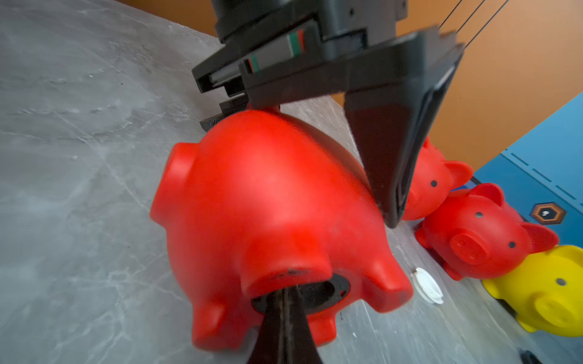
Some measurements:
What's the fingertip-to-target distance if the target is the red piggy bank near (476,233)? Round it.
Around 26 cm, I'd say.
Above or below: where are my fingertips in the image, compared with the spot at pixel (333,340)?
In the image, the fingertips are above the spot at pixel (333,340).
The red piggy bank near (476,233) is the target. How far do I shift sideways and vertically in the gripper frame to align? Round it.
Move the gripper 22 cm right and 7 cm down.
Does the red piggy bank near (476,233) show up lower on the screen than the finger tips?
No.
